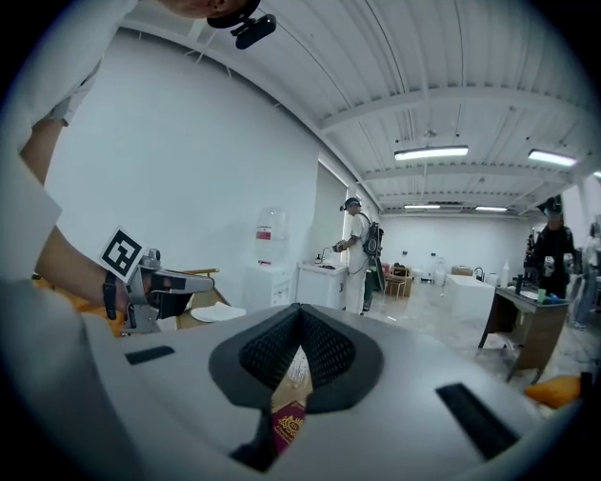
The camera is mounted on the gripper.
Operator: How far back from the lens is the surface at (250,270) (feet)? Answer in a sentence.
Robot: The distance between the lens and the surface at (250,270) is 3.7 ft.
Operator: How far back from the lens is the surface at (184,279) (feet)? Answer in a sentence.
Robot: The distance between the lens and the surface at (184,279) is 0.6 ft.
Operator: How far back from the lens is the surface at (312,296) (feet)? Answer in a sentence.
Robot: The distance between the lens and the surface at (312,296) is 6.1 ft.
Operator: How far back from the lens is the surface at (197,298) (feet)? Answer in a sentence.
Robot: The distance between the lens and the surface at (197,298) is 2.6 ft.
Operator: How far back from the lens is the surface at (321,228) (feet)? Answer in a sentence.
Robot: The distance between the lens and the surface at (321,228) is 9.0 ft.
Operator: How far back from the lens is the surface at (334,125) (feet)? Answer in a sentence.
Robot: The distance between the lens and the surface at (334,125) is 5.9 ft.
Operator: In this picture, how far from the camera is the surface at (318,266) (feet)? Answer in a sentence.
Robot: The depth at the surface at (318,266) is 6.2 ft.
